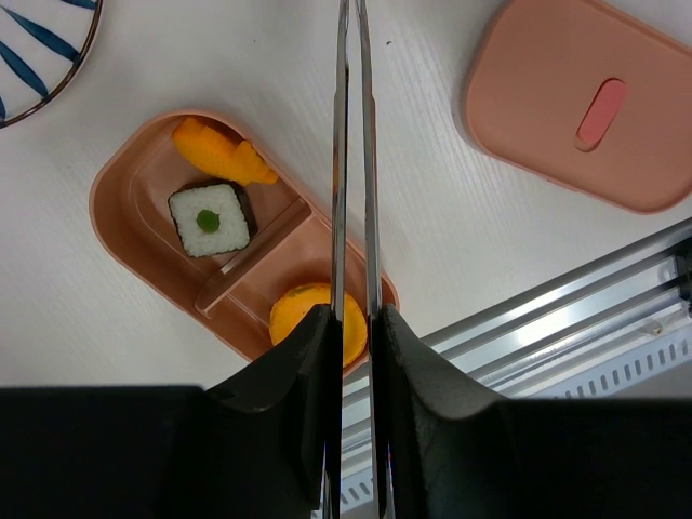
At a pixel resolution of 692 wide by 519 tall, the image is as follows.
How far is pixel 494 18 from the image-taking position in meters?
0.248

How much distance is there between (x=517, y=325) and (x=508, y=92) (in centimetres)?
17.8

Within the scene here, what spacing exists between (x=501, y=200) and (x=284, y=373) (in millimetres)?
247

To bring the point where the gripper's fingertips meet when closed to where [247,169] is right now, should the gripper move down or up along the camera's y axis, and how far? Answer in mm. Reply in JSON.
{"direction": "up", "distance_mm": 68}

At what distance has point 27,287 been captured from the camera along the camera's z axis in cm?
27.6

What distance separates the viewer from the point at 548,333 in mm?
343

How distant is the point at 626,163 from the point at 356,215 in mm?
191

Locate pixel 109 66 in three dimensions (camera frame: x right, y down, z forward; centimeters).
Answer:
(-13.6, -10.9, 23.4)

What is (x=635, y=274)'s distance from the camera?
332 mm

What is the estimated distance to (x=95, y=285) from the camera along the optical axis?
0.282 m

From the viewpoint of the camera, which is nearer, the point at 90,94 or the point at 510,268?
the point at 90,94

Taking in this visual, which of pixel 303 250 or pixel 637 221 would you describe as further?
pixel 637 221

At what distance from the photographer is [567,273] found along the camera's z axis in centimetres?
32.4

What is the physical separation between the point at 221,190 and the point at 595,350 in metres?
0.324

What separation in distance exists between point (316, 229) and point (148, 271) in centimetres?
10.5

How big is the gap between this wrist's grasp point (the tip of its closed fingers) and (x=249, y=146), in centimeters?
11.7

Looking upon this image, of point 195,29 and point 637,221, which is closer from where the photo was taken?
point 195,29

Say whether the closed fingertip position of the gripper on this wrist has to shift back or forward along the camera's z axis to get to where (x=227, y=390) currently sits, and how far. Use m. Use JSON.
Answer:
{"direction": "back", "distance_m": 0.074}

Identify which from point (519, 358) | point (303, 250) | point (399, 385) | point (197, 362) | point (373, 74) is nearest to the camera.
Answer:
point (399, 385)

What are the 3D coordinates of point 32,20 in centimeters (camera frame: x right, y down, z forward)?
(-16.4, -12.4, 21.6)

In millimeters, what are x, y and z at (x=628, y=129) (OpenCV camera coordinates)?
(185, -88, 279)

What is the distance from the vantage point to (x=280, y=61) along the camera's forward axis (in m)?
0.244

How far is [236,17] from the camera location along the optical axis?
233 mm

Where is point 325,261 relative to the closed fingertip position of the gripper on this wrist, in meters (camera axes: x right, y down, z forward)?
(-0.018, -0.018, 0.140)

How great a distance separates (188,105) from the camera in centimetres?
24.7

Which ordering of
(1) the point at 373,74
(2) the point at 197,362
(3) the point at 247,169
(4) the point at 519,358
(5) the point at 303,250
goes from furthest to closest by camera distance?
(4) the point at 519,358 > (2) the point at 197,362 > (5) the point at 303,250 > (1) the point at 373,74 > (3) the point at 247,169

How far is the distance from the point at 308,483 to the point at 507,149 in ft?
0.850
